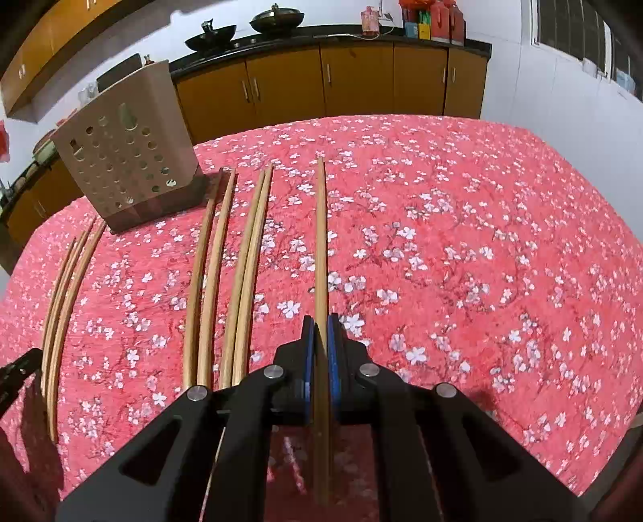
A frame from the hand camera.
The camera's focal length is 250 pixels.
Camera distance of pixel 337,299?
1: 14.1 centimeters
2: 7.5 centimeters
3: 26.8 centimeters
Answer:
1
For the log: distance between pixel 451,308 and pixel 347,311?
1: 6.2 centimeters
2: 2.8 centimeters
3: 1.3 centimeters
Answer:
1
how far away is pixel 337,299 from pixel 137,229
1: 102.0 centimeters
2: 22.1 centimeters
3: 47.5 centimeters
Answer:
2
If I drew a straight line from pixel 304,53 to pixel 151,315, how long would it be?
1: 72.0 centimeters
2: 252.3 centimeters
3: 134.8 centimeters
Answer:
3
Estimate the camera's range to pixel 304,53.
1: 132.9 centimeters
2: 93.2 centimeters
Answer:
2
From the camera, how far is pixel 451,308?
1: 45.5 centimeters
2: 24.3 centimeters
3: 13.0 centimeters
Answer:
3
